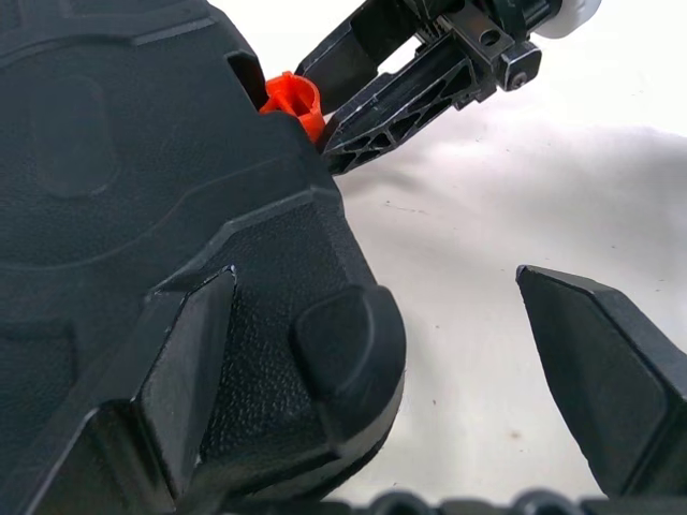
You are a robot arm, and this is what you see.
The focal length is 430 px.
Check: the spot at pixel x=629, y=209 nearer than 30 centimeters to camera? True or false? Answer: True
Which has the lower depth value, the spot at pixel x=640, y=186 or the spot at pixel x=120, y=291? Answer: spot at pixel x=120, y=291
How much extra distance from the camera does the spot at pixel x=432, y=238 have compared with the spot at pixel x=427, y=475, in cm? Number only. Answer: 5.3
What distance separates the spot at pixel x=646, y=220 from the camera, in cm? Number only. Answer: 19.6
Please tell me the depth of the spot at pixel x=18, y=97 as seen from the camera. Give it in cm. Number only. Answer: 13.8
